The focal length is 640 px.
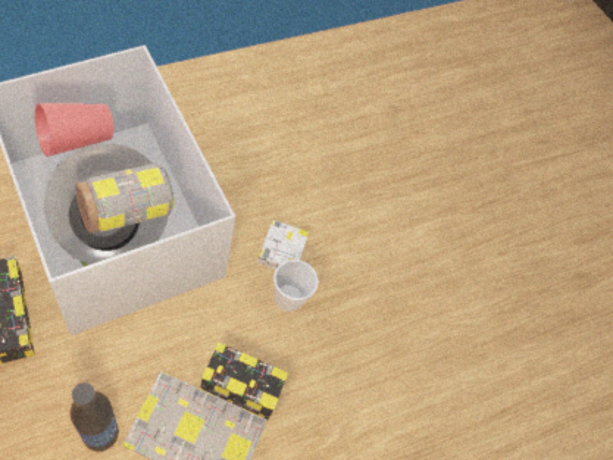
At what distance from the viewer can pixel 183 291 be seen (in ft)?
3.784

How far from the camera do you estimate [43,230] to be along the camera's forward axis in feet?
3.827

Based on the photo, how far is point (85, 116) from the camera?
1042mm

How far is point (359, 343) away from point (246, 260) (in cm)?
26.1

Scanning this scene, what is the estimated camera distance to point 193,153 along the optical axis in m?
1.090

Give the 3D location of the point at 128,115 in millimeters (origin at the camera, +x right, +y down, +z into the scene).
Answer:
(-369, -237, 1285)

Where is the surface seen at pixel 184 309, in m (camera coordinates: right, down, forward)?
(-0.225, 0.145, 1.144)

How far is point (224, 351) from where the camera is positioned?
1041 millimetres

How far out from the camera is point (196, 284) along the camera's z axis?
1155mm

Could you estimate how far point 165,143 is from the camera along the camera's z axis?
125.1 cm

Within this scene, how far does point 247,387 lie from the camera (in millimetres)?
1019

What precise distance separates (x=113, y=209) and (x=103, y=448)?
0.383 metres

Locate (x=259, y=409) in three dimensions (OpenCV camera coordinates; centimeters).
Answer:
(-7.9, 29.3, 103.6)

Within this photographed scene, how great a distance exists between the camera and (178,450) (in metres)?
1.011
